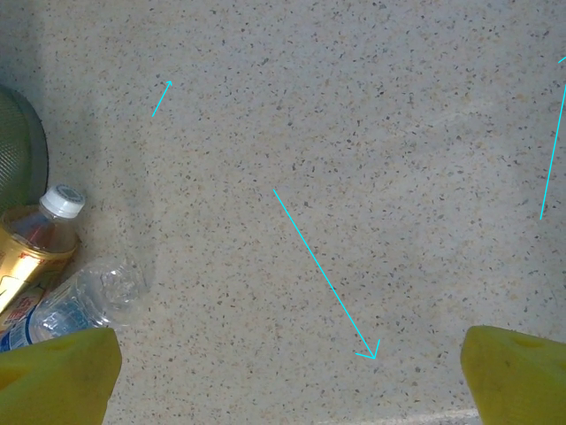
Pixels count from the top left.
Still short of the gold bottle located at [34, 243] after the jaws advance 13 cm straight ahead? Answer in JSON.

{"value": true}

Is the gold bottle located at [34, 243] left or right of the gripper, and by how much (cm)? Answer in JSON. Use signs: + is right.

{"right_cm": -21.5}

